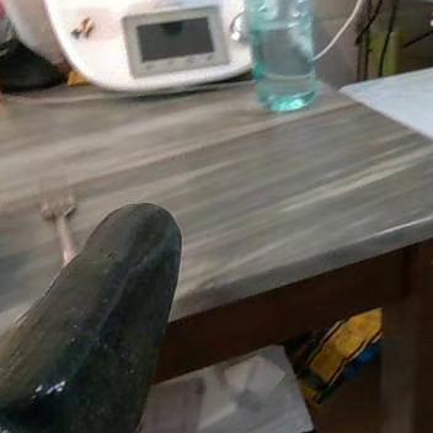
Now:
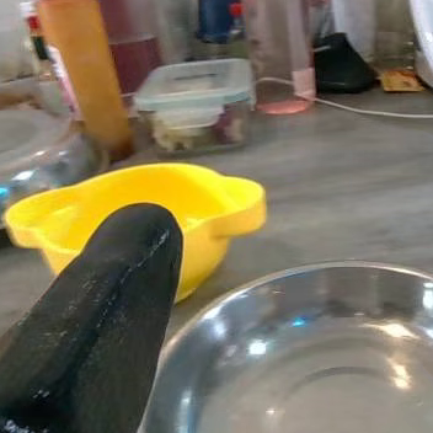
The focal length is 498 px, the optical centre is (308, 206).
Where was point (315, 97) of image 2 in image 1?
[0, 96]
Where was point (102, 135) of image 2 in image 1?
out of view
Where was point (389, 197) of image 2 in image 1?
[10, 156]
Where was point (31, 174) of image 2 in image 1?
out of view
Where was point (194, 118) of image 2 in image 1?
out of view
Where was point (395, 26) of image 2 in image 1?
hidden
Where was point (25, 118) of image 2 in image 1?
out of view
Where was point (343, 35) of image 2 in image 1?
[18, 39]
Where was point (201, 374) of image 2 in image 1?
out of view
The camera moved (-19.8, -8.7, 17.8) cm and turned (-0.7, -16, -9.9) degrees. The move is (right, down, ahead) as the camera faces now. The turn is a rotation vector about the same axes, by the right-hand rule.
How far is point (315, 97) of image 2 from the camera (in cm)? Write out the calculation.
Match in image 1: (0, 96)
Lens distortion: small
Without the rotation = (0, 96) rotated by (0.7, 16, 9.9) degrees = (187, 68)
Parallax in x = 187 − 315 = -128 px
Pixels from centre = 187 − 308 = -121 px
Depth = (focal length × move right − pixels from centre × move ahead) / parallax = (498 × (-19.8) − (-121) × 17.8) / (-128) = (-9860.4 − (-2153.8)) / (-128) = -7706.6 / (-128) = 60.2 cm
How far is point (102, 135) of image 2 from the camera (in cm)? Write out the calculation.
Match in image 1: out of view, so can't triangulate
Estimated depth ≈ 45.2 cm
